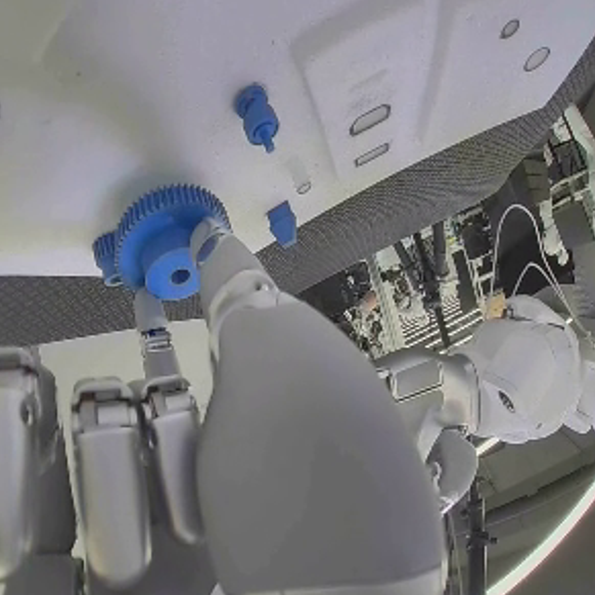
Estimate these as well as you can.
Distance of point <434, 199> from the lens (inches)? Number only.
16
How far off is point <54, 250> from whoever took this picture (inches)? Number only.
4
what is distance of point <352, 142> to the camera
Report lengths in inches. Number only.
6
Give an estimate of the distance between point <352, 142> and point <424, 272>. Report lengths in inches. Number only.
26
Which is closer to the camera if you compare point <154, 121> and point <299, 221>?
point <154, 121>
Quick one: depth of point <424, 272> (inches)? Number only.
29
